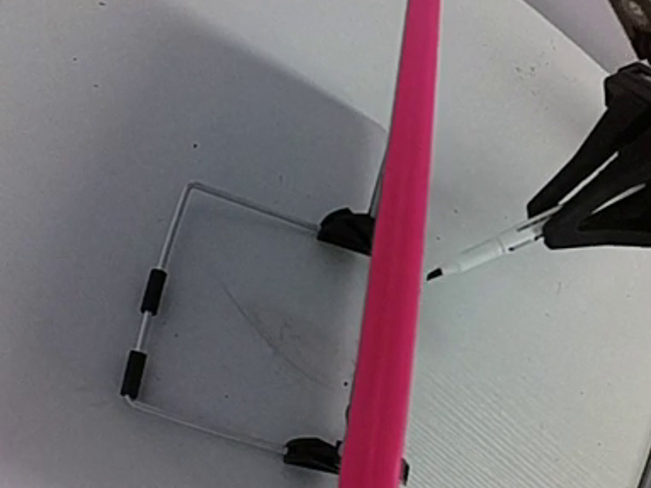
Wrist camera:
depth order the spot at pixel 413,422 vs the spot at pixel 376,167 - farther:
spot at pixel 376,167
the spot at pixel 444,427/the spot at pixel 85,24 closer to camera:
spot at pixel 444,427
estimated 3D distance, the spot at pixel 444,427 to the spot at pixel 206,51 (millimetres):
347
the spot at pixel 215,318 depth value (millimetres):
353
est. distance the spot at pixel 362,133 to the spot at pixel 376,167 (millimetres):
34
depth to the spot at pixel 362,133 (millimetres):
469
